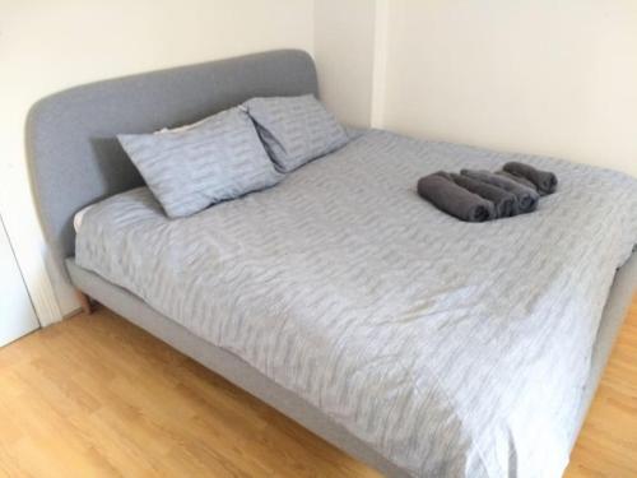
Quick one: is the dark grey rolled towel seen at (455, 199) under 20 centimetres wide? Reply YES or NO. YES.
